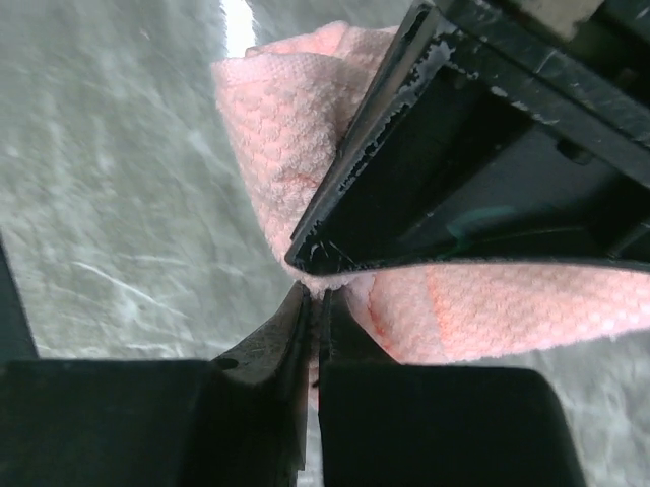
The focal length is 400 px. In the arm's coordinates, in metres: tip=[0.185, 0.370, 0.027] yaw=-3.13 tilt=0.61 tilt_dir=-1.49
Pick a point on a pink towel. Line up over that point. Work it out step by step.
Pink towel: pixel (289, 96)
Spot straight below the gripper: (322, 276)
Error right in the picture ≈ -0.005 m
Error up in the picture ≈ 0.067 m
Picture right, in the arm's axes = (cos(yaw), sin(yaw)) = (cos(-3.13), sin(-3.13)) = (-1.000, -0.012)
Picture up, in the arm's axes = (-sin(yaw), cos(yaw)) = (0.012, -1.000)
Move = error right · picture right + error up · picture up = -0.005 · (-1.000, -0.012) + 0.067 · (0.012, -1.000) = (0.006, -0.067) m
Goal = tip + move = (0.185, 0.370) + (0.006, -0.067) = (0.191, 0.303) m
Length of the move = √(0.006² + (-0.067)²) = 0.067 m
Already lined up (within 0.02 m)? 0.067 ≥ 0.02, so no
